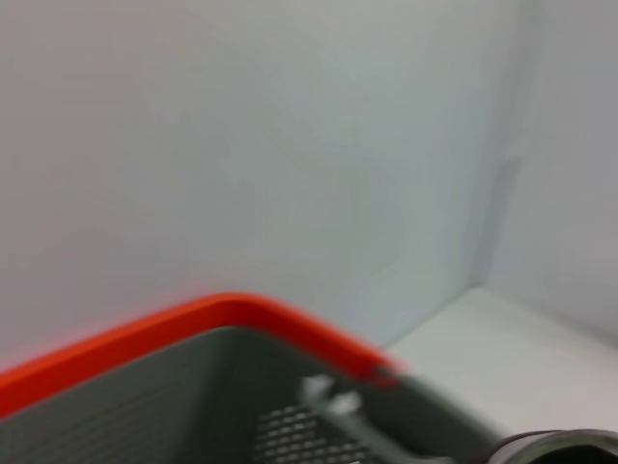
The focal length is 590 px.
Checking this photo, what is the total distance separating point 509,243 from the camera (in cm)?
86.9

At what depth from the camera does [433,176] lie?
627 millimetres

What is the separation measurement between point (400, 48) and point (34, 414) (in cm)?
38.0

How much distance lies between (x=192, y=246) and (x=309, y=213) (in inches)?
4.78

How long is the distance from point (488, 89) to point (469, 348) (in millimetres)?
306

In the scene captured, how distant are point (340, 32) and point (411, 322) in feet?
1.347

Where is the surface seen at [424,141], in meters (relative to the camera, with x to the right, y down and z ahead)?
(0.121, -0.093, 0.584)

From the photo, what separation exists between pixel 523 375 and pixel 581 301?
20.8 cm

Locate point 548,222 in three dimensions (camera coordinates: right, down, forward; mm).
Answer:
(343, -18, 826)

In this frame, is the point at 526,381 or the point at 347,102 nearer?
the point at 347,102

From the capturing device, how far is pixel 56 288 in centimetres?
32.2

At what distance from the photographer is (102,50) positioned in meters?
0.295

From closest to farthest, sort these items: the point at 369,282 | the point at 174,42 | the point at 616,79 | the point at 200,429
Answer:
the point at 174,42, the point at 200,429, the point at 369,282, the point at 616,79

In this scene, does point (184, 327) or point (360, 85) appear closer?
point (184, 327)

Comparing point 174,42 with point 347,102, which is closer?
point 174,42

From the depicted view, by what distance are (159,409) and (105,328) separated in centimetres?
7.9

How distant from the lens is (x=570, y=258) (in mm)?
823

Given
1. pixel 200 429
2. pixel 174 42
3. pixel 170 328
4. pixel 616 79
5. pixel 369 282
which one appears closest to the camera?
pixel 174 42

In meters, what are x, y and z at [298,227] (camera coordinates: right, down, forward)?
(-0.003, -0.007, 0.474)

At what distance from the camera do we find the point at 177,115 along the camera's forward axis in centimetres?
34.2

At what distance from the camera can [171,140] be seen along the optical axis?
13.64 inches

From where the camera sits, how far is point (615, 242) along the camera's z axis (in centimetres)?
78.1

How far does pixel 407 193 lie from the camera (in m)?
0.597
